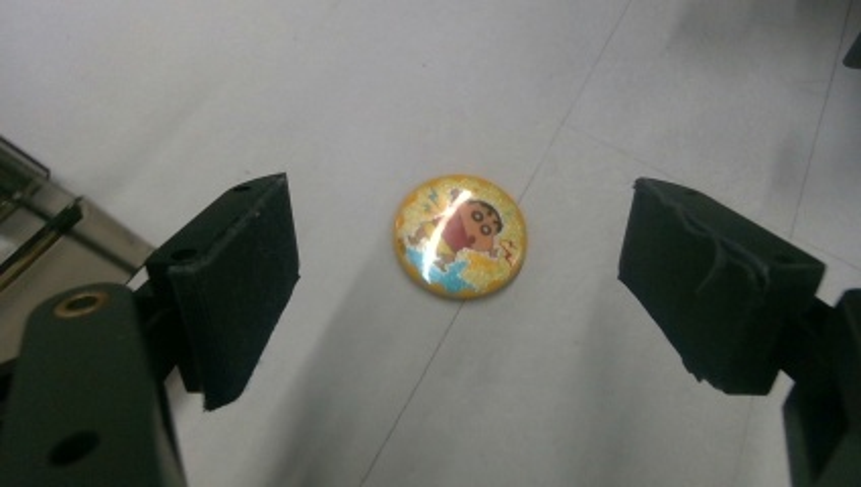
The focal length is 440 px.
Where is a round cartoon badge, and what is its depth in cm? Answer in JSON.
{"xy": [457, 222], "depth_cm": 14.5}
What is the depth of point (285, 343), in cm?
13.1
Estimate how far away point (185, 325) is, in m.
0.069
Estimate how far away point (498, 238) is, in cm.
14.3
